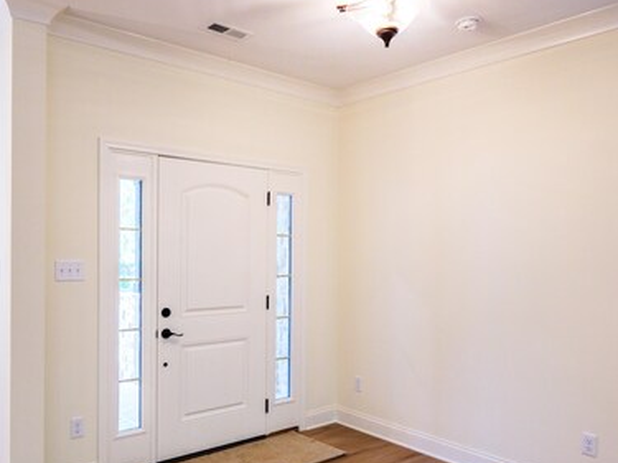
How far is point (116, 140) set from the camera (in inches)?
131

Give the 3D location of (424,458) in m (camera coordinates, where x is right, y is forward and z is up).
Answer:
(0.83, 3.85, -1.66)

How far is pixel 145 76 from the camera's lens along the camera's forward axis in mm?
3497

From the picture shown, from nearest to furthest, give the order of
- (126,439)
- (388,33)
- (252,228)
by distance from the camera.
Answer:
(388,33) < (126,439) < (252,228)

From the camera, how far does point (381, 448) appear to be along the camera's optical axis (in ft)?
13.1

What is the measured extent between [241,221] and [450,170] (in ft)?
5.12

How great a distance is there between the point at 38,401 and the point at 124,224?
1.21 meters

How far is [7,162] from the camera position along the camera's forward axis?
9.18 ft

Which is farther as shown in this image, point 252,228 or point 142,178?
point 252,228

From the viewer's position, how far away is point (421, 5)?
3124mm

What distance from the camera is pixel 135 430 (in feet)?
10.9

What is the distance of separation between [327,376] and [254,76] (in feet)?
8.35

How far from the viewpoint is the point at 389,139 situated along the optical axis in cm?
436

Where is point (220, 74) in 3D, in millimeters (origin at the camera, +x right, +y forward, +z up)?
(-663, 3894, 1131)

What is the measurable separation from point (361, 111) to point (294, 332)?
1.93 metres

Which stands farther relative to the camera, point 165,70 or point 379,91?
point 379,91

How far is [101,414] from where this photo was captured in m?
3.15

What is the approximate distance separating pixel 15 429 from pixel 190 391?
1221 mm

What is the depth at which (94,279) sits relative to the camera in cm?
317

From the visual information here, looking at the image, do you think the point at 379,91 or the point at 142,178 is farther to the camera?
the point at 379,91

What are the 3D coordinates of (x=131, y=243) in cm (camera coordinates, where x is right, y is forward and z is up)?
(-119, 342, -8)

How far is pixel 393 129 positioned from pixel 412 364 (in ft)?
6.05

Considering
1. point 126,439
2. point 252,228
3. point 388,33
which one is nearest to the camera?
point 388,33
